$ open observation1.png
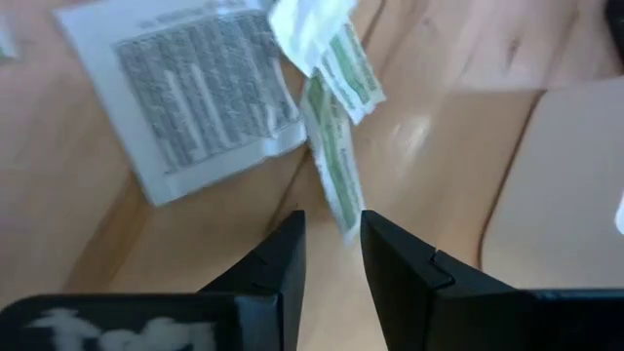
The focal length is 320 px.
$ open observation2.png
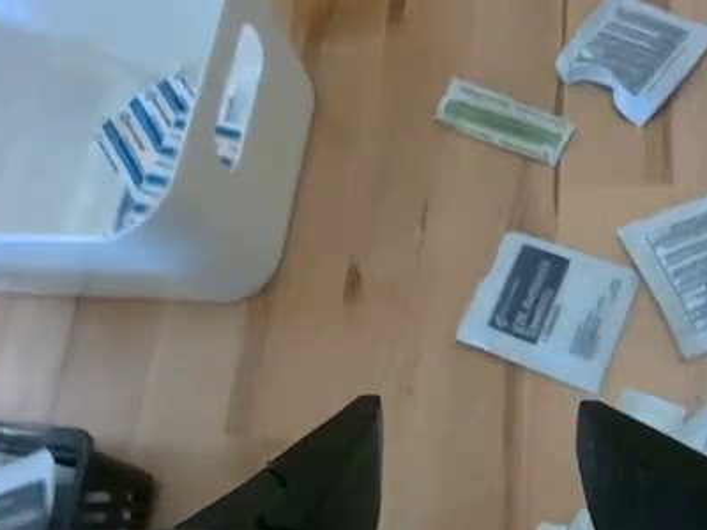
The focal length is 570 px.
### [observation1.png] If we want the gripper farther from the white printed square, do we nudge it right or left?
right

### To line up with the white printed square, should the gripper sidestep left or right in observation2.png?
right

